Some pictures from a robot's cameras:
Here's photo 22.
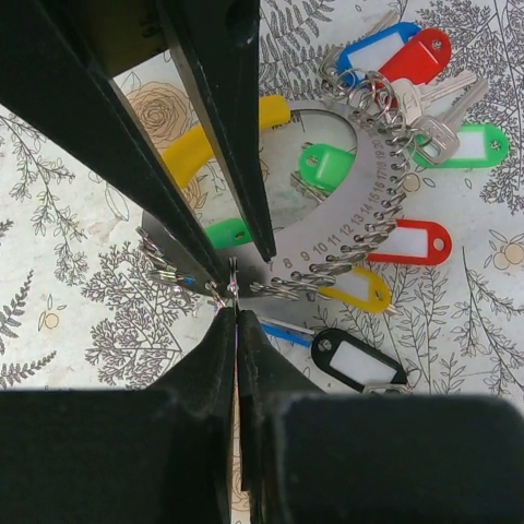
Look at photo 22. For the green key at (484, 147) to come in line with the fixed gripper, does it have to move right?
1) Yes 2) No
2)
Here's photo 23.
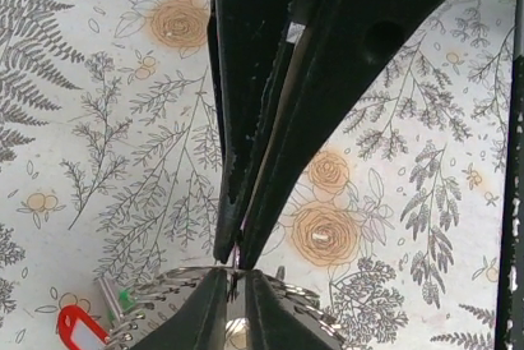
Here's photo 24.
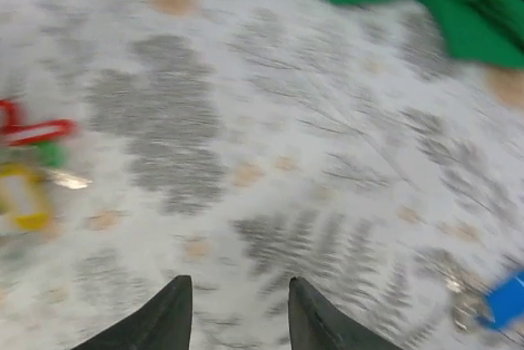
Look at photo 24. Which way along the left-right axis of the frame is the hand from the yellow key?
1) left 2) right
2)
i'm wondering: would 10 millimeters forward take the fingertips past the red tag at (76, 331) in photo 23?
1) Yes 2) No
2)
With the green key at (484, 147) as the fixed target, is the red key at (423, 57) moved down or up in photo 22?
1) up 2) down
2)
